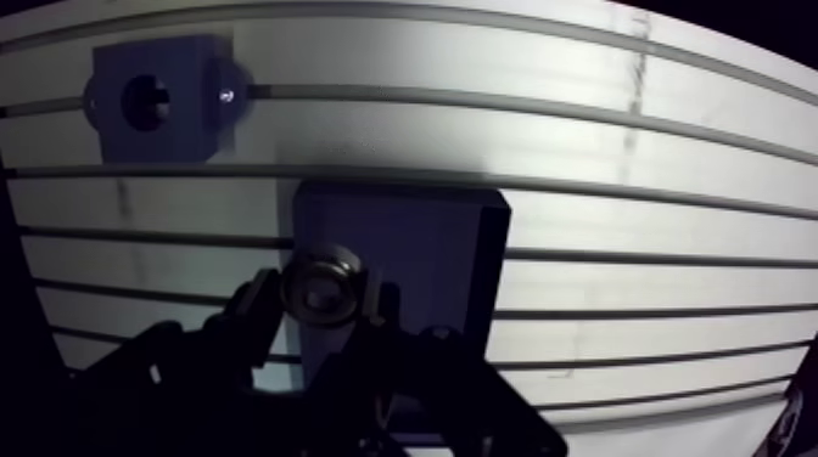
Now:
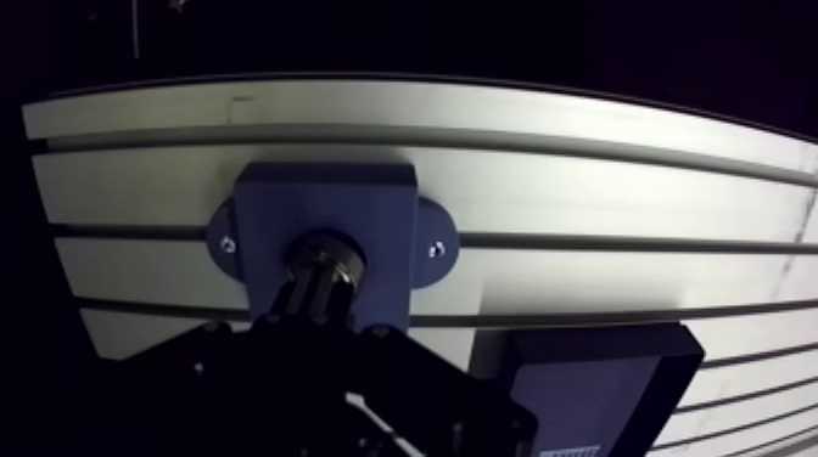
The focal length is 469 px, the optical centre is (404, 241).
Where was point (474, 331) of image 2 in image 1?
[275, 182]
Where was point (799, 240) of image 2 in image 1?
[635, 110]
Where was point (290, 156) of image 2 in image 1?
[138, 37]
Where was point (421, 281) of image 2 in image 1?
[219, 123]
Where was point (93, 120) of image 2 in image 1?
[26, 27]
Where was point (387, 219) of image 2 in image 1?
[182, 63]
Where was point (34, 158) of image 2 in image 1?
out of view
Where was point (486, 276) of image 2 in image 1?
[281, 128]
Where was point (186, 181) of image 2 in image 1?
[77, 63]
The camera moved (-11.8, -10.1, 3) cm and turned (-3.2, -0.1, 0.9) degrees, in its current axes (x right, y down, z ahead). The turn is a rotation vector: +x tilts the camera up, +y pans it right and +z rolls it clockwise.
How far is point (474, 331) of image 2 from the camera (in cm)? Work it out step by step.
Same point in image 1: (275, 182)
Lens distortion: small
Without the rotation = (275, 182) rotated by (3.2, 0.1, -0.9) degrees = (274, 157)
Parallax in x = 274 - 474 = -200 px
Pixels from centre = 274 - 404 = -130 px
Depth = (focal length * move right - pixels from centre * move ahead) / parallax = (469 * (-11.8) - (-130) * 3) / (-200) = (-5534.2 - (-390)) / (-200) = -5144.2 / (-200) = 25.7 cm
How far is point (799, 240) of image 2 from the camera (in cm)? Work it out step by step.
Same point in image 1: (635, 110)
Lens distortion: too large to triangulate
Depth: about 23.3 cm
